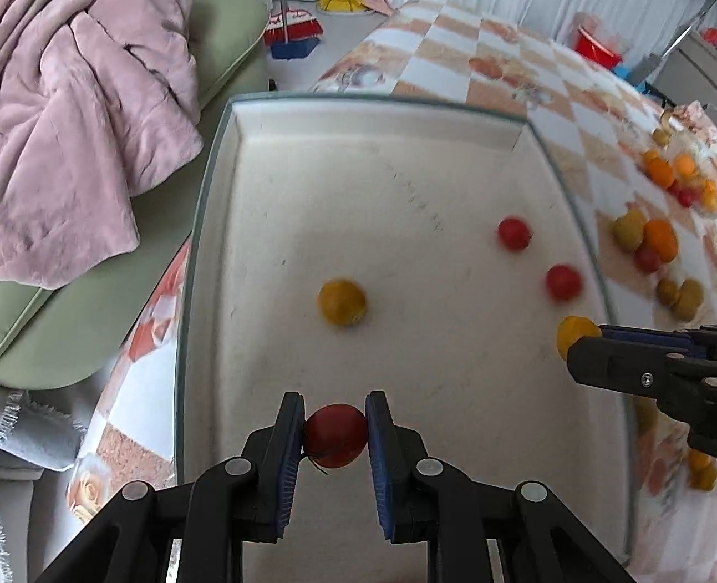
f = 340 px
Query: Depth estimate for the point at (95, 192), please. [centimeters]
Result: The depth is 31.9 cm.
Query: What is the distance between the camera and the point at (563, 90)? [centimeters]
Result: 31.8 cm, roughly.
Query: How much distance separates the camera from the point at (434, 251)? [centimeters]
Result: 18.3 cm from the camera.
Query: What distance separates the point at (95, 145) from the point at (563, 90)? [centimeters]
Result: Looks like 57.2 cm.
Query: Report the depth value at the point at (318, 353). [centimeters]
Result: It's 15.5 cm away.
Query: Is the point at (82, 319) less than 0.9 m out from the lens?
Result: yes
